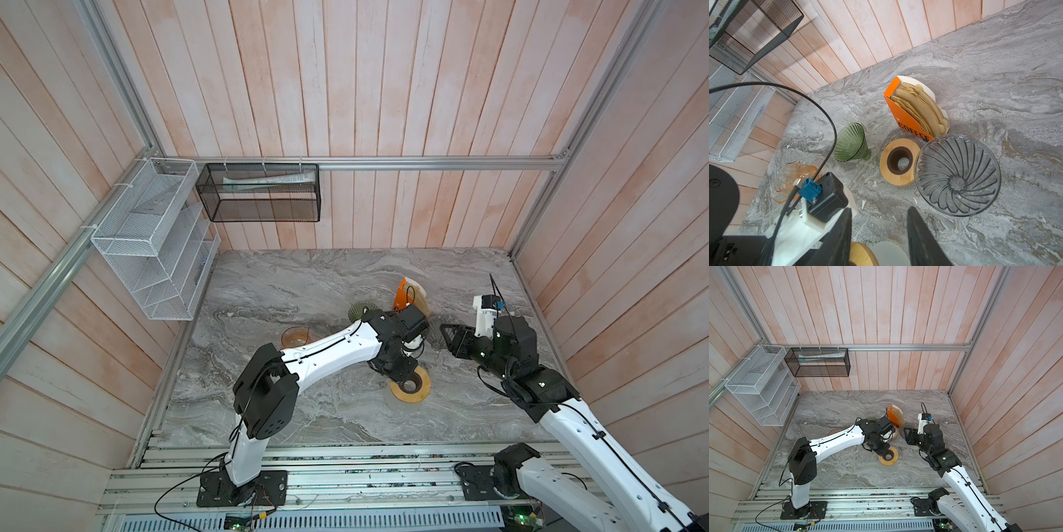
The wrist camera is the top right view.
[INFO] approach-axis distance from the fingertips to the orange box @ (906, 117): 0.22 meters.
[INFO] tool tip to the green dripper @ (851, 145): 0.31 meters.
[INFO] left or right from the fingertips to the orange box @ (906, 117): Right.
